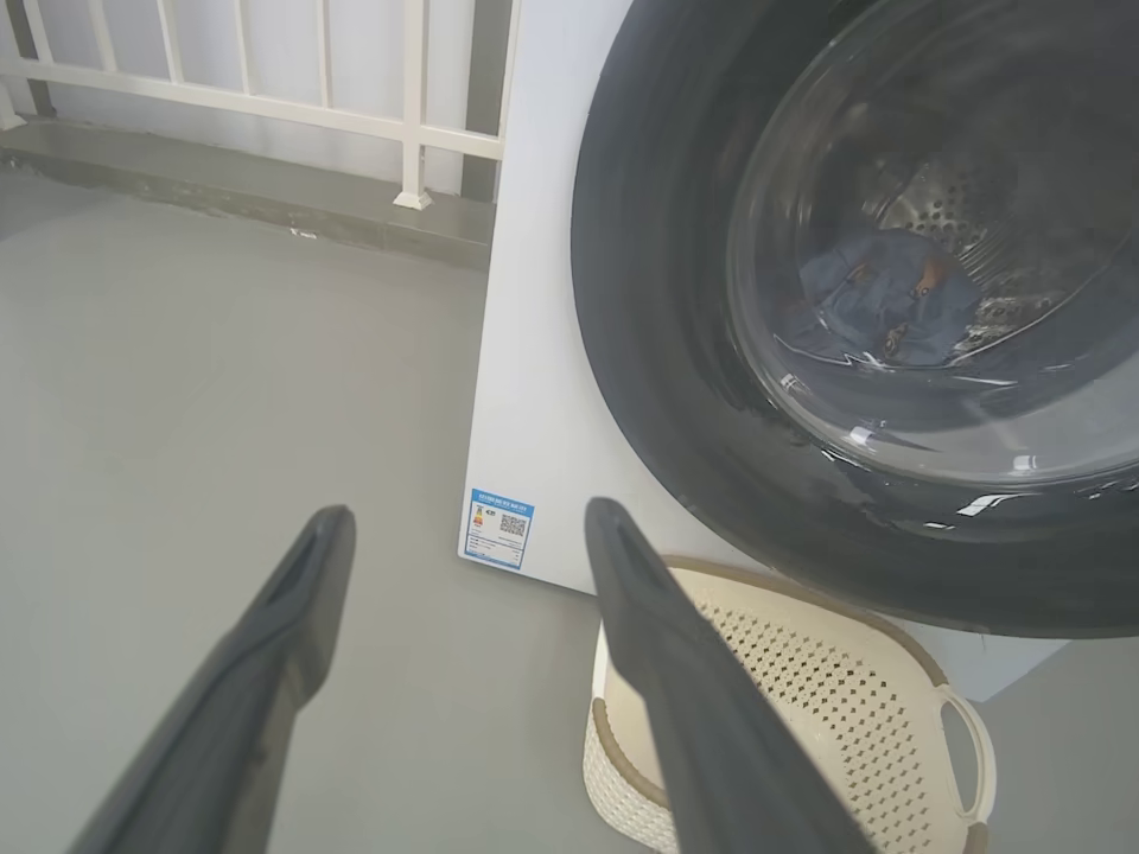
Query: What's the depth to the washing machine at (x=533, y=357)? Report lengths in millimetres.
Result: Somewhere near 456 mm.
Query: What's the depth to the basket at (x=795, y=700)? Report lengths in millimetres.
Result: Somewhere near 530 mm.
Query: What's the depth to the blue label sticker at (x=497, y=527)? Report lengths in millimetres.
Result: Somewhere near 580 mm.
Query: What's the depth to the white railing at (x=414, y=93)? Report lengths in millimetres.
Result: Somewhere near 990 mm.
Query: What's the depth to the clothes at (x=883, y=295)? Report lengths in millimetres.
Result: Somewhere near 470 mm.
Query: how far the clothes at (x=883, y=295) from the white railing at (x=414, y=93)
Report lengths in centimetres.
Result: The distance is about 82.9 cm.
